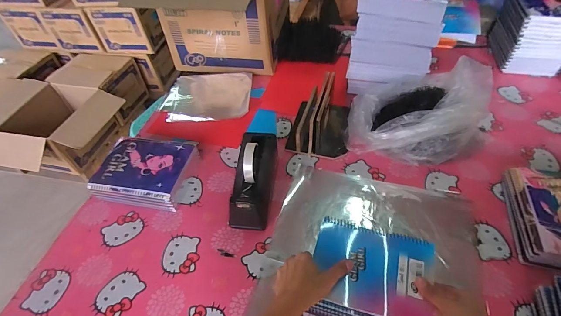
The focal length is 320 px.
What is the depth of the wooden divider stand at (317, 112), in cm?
80.5
